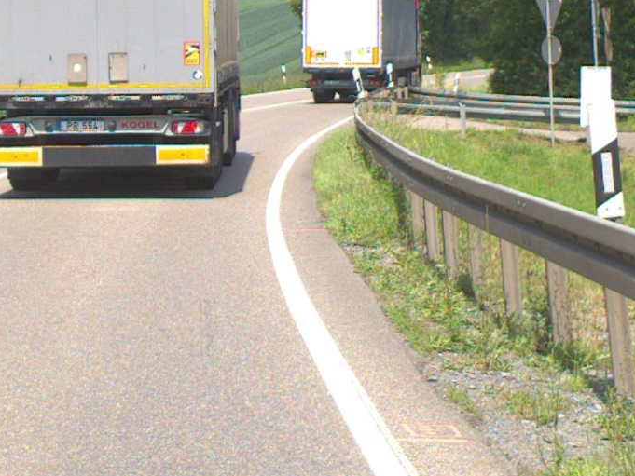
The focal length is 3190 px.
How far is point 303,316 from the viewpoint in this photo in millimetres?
19145

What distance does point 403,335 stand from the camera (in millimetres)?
17855

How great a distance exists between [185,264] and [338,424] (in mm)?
10366

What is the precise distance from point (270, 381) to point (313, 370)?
1.97 ft

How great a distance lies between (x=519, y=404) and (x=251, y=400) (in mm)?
1205

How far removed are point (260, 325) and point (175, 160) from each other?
49.5 ft

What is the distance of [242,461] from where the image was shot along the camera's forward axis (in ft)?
40.0

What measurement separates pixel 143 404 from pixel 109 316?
496 centimetres

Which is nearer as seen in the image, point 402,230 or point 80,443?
point 80,443

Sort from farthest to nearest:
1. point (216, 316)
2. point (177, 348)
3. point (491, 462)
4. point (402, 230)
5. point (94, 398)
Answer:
point (402, 230)
point (216, 316)
point (177, 348)
point (94, 398)
point (491, 462)

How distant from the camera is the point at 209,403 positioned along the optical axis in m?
14.3

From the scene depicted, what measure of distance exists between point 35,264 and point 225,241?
2960mm

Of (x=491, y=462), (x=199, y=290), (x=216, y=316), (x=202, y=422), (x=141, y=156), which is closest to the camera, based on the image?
(x=491, y=462)

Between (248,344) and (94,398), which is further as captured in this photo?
(248,344)

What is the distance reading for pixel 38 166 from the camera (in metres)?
33.6

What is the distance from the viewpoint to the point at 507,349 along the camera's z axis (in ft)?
55.0

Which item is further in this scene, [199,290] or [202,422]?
[199,290]

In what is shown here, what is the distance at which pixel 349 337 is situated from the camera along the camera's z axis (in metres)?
17.7

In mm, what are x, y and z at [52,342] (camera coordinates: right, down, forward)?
(-1431, 563, 17260)

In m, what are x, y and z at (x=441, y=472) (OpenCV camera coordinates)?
(0.46, 0.87, 12.00)

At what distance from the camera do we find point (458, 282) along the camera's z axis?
72.7ft

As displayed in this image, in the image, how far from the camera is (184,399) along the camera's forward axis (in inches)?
566

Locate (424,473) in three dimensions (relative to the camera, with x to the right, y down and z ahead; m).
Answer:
(0.39, 0.87, 11.96)
